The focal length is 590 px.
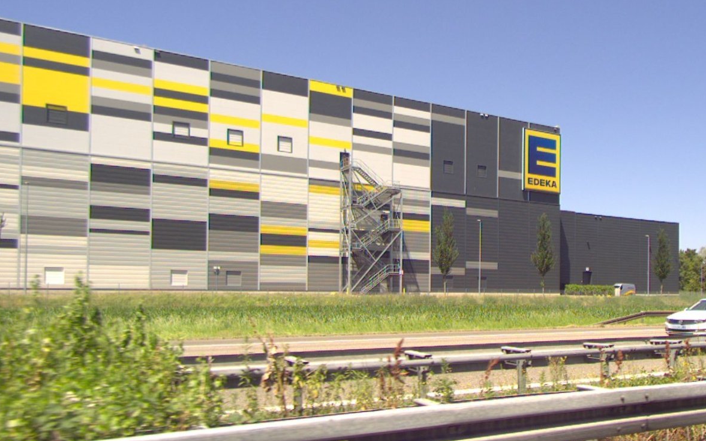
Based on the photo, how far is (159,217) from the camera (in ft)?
243

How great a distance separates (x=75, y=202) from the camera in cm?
7061

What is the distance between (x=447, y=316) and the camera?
32.9 m

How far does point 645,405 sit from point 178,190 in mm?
74967

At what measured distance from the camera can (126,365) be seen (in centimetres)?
334

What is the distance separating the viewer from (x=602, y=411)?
361 cm

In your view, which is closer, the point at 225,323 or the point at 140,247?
the point at 225,323

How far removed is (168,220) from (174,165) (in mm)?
6422

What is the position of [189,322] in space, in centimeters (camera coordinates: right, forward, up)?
(-693, 2609, -425)

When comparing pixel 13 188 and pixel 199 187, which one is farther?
pixel 199 187

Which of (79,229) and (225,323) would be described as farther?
(79,229)

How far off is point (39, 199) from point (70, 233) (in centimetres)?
439

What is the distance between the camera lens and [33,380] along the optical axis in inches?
148

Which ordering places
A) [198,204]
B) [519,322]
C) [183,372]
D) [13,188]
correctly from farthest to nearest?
1. [198,204]
2. [13,188]
3. [519,322]
4. [183,372]

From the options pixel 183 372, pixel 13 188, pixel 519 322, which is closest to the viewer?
pixel 183 372

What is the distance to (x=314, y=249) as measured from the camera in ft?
266

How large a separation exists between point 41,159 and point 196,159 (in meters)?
16.0

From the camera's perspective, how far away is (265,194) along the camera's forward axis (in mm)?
79201

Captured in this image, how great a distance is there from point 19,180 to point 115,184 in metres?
9.11

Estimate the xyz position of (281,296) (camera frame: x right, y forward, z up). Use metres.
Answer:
(-6.95, 58.69, -7.23)

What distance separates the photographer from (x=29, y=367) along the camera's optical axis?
3721mm

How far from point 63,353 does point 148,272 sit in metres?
72.7

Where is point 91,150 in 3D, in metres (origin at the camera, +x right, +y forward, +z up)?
(-29.14, 71.86, 7.39)
